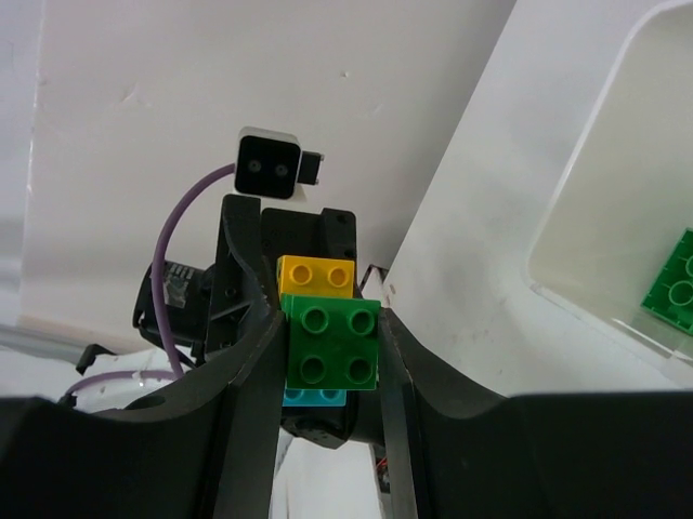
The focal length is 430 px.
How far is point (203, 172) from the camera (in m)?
0.652
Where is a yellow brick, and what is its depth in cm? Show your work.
Pixel: (301, 275)
Edges: (277, 275), (353, 277)
Size in the image = √((353 − 277)² + (277 − 275)²) = 76 px
True size ≈ 3.3 cm
Distance = focal length × true size / size in the image = 430 × 3.3 / 76 = 18.7 cm
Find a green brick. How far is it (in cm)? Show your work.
Pixel: (332, 330)
Edges: (329, 388), (330, 297)
Size in the image = √((330 − 329)² + (388 − 297)²) = 91 px
True size ≈ 3.1 cm
Distance = focal length × true size / size in the image = 430 × 3.1 / 91 = 14.6 cm
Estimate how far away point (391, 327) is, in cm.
12.1
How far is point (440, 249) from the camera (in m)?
0.538
